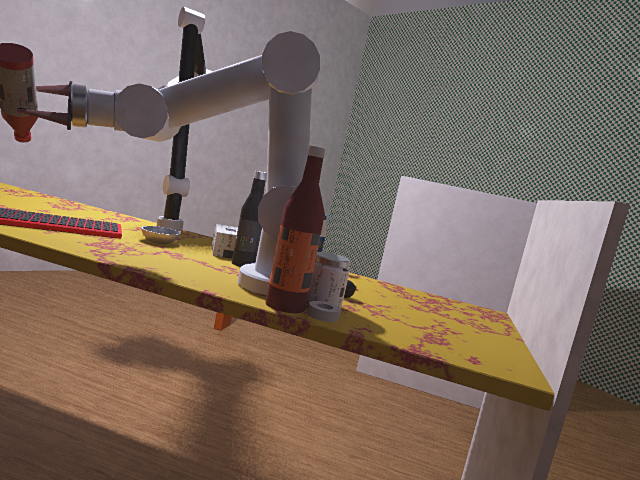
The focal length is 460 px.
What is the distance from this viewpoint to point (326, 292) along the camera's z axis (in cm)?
88.8

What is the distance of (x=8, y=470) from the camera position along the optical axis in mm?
1265

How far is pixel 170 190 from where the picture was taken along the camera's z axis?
133.4cm

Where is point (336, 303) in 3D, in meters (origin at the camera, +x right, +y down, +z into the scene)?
(0.032, 0.124, 0.901)

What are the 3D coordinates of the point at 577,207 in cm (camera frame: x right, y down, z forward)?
(46.5, -5.9, 83.3)

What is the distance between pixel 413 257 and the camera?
228.1 cm

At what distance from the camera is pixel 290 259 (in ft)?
2.696

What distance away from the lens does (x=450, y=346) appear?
839 millimetres

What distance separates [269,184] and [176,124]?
0.249 m

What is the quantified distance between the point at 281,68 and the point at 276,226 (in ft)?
0.964

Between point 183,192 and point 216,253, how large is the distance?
0.296m

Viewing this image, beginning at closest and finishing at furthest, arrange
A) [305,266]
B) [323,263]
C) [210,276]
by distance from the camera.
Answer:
1. [305,266]
2. [323,263]
3. [210,276]

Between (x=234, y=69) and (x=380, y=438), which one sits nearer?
(x=234, y=69)

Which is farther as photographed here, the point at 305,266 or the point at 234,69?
the point at 234,69

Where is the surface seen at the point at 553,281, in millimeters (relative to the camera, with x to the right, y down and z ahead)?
(440, 78, 870)

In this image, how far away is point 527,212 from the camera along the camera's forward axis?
2133 mm

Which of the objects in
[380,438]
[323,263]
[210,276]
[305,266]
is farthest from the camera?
[380,438]

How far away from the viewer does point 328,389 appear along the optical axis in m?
2.140

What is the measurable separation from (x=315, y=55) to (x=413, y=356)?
1.851 feet

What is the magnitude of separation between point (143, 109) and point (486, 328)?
34.06 inches

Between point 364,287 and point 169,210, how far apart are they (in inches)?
24.45

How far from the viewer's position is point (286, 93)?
0.876m
